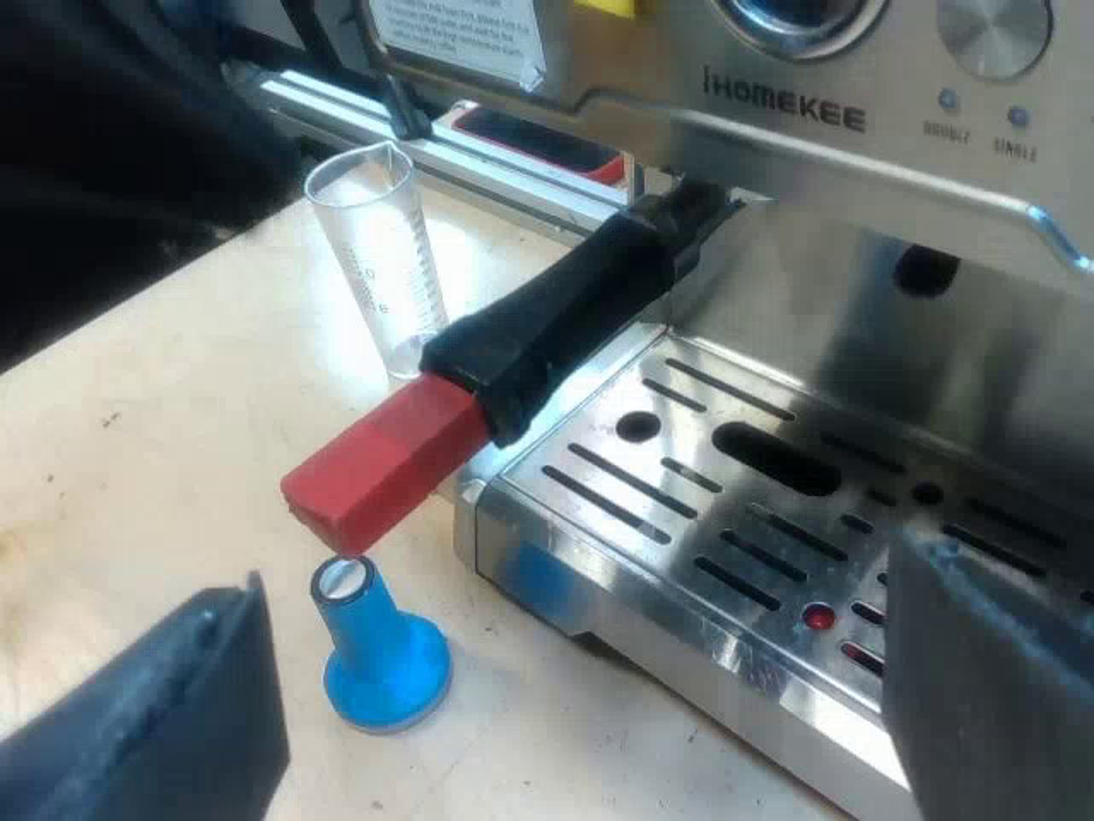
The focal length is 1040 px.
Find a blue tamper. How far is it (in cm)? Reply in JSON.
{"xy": [380, 659], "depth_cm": 39.9}
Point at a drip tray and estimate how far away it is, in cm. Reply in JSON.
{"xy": [718, 496], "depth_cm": 40.0}
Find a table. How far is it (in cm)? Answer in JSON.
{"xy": [154, 428], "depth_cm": 58.4}
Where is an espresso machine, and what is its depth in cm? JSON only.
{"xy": [804, 103], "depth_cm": 21.2}
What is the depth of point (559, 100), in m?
0.263
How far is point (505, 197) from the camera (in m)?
0.685
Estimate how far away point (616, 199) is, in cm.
63.6
